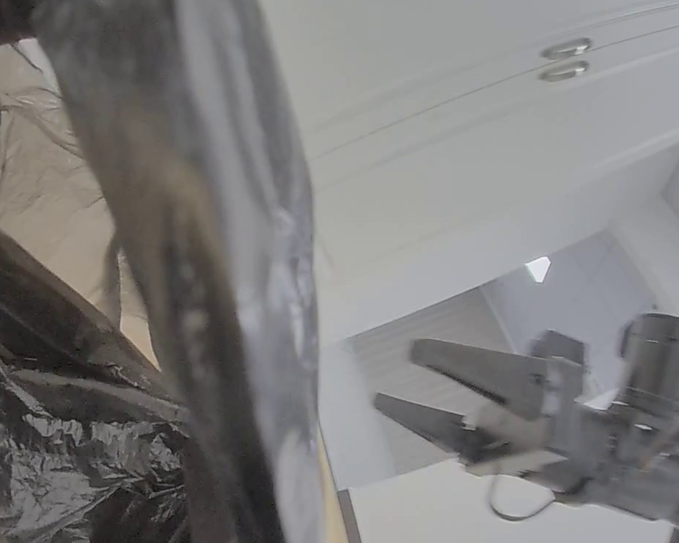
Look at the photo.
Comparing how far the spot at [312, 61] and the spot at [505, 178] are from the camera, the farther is the spot at [505, 178].
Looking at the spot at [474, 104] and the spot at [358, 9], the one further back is the spot at [474, 104].
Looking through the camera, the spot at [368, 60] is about 497 mm away.
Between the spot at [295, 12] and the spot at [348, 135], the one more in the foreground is the spot at [295, 12].
